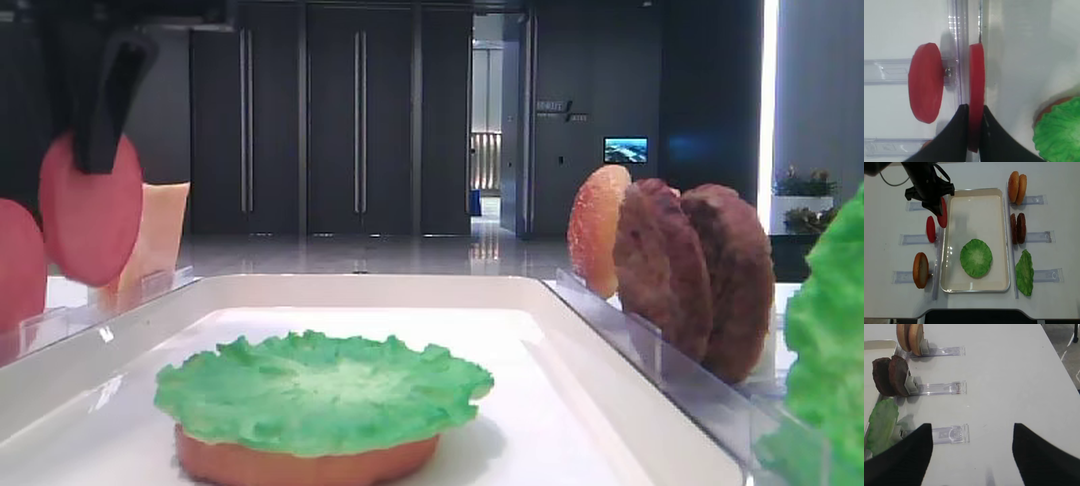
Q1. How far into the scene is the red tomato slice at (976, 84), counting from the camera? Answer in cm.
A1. 8.9 centimetres.

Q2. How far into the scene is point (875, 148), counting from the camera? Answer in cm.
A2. 26.6 centimetres.

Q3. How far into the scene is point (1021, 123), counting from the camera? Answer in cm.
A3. 23.6 centimetres.

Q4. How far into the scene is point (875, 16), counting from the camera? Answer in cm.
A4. 19.3 centimetres.

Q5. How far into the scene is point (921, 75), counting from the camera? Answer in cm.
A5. 13.6 centimetres.

